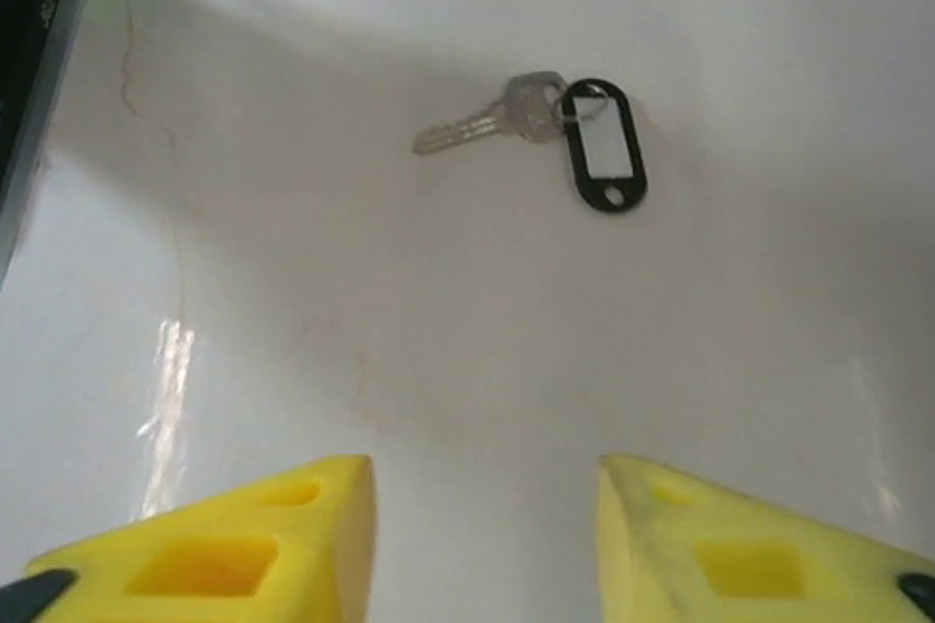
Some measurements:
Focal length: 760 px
Query: Say whether the black-tagged key @ 508,120 is less than 22 cm from the pincer tips.
Result: yes
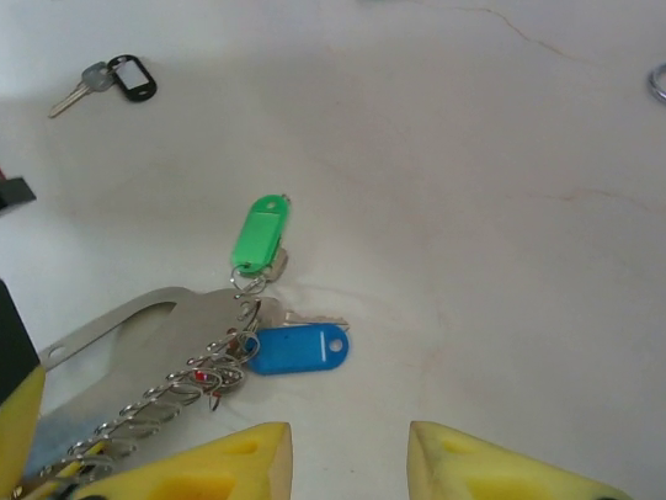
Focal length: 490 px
Query: Say whether the green-headed key @ 259,234 is less than 30 cm from the pincer tips.
Result: yes
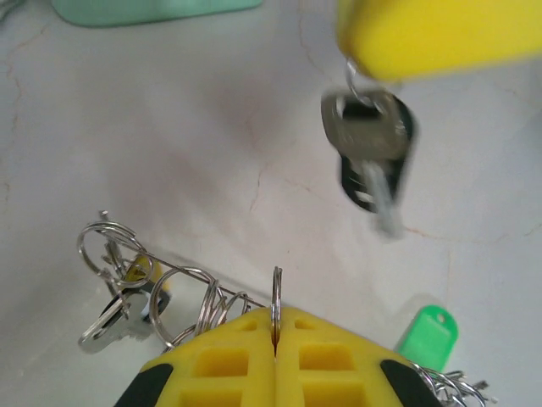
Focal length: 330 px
Query: Say whether the green key @ 428,337 is less than 20 cm from the pincer tips.
Result: yes
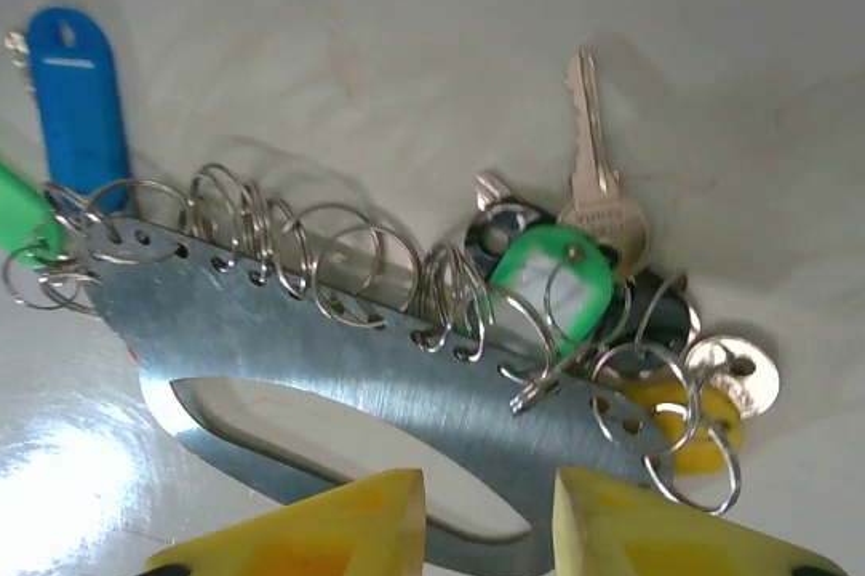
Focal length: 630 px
Query: Say whether the green-headed key @ 557,284 is less than 2 cm from the pincer tips.
Result: no
